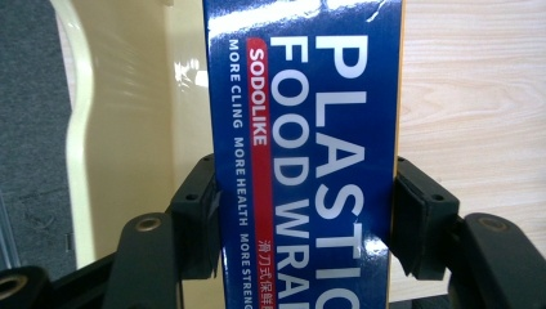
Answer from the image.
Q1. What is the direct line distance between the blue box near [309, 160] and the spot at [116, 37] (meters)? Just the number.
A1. 0.182

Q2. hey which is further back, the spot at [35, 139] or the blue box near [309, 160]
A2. spot at [35, 139]

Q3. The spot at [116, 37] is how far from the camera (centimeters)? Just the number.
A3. 19.1

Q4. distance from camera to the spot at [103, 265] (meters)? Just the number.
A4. 0.065

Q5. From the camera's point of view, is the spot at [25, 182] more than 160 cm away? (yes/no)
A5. No.

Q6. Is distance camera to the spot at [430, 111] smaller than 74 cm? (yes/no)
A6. Yes.

